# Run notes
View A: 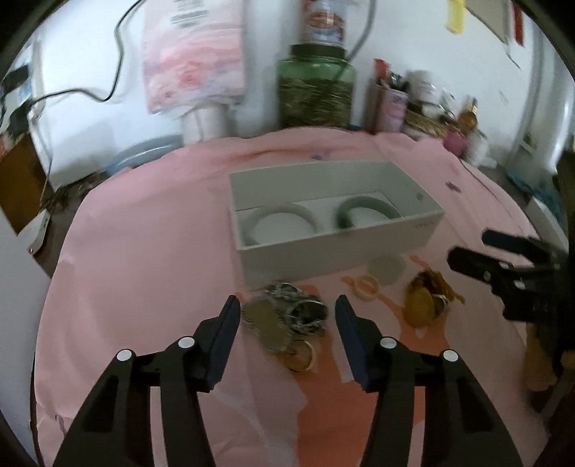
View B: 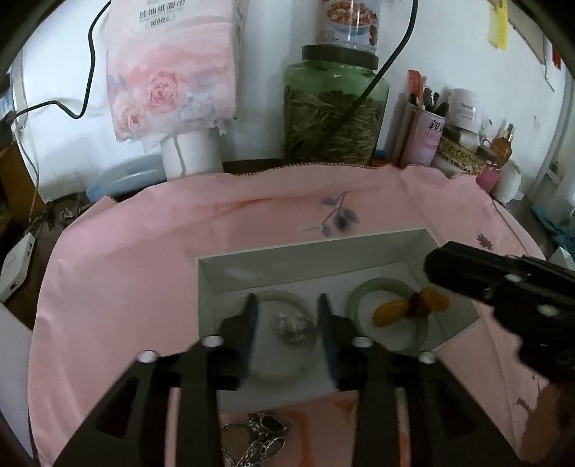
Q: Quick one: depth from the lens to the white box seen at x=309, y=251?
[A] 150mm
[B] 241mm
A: [A]
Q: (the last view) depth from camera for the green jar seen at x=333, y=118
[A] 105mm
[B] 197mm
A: [B]
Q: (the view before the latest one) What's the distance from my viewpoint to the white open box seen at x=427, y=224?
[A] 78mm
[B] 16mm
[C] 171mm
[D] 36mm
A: [C]
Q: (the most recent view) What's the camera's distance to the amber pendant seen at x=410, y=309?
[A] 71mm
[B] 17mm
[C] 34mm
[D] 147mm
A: [D]
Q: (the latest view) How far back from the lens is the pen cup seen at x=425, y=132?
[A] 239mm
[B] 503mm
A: [A]
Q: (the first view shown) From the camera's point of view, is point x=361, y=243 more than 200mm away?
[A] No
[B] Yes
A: [A]
